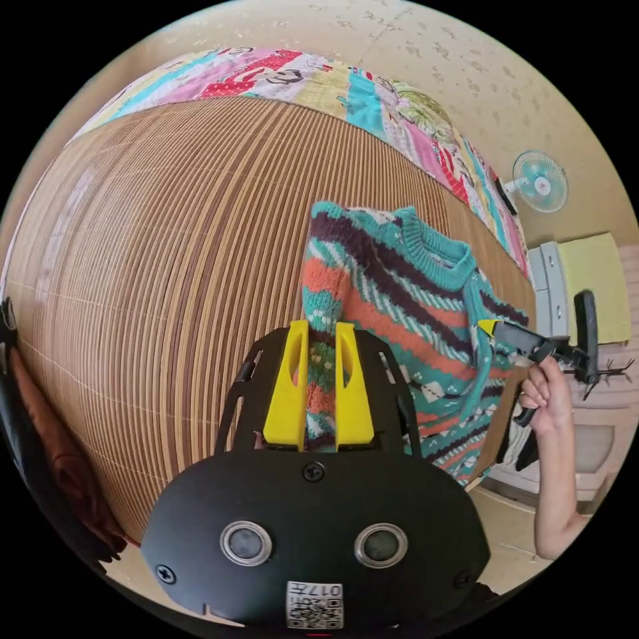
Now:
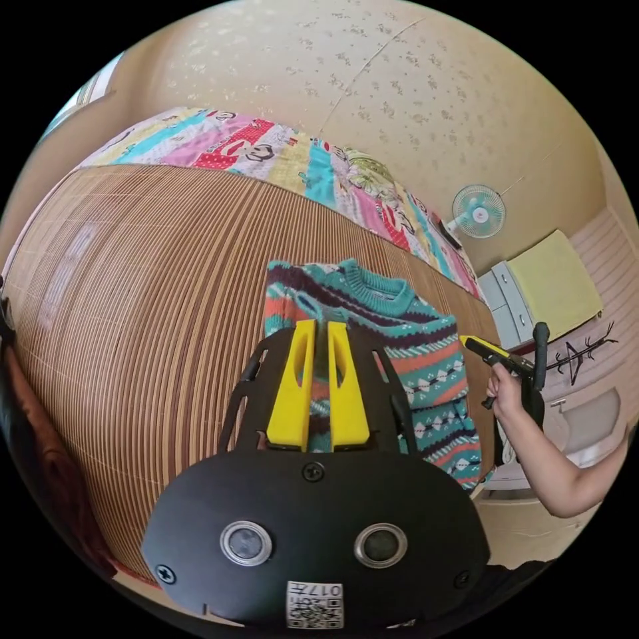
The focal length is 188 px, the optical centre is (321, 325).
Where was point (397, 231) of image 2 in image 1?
[456, 180]
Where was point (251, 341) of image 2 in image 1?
[266, 315]
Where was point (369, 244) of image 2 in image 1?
[427, 191]
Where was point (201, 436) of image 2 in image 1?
[204, 435]
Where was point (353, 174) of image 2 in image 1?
[404, 107]
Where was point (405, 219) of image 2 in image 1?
[463, 168]
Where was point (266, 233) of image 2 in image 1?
[292, 163]
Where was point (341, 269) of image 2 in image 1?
[398, 221]
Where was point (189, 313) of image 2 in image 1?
[180, 281]
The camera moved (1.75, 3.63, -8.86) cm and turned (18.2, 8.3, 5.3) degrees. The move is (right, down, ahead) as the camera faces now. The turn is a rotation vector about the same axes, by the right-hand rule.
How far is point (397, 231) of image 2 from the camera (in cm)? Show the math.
In image 1: (456, 180)
Lens distortion: too large to triangulate
Depth by eye: about 70.0 cm
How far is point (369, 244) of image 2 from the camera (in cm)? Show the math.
In image 1: (427, 191)
Lens distortion: too large to triangulate
Depth by eye: about 54.3 cm
